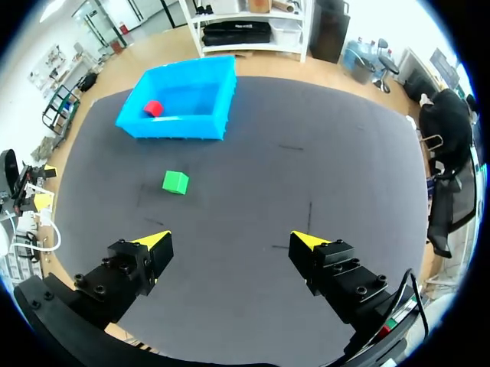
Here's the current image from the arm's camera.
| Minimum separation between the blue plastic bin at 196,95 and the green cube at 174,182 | 6.8 centimeters |
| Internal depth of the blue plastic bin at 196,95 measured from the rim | 7.1 centimeters |
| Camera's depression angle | 75° |
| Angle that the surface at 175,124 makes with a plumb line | 3° |
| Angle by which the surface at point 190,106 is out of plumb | 89° |
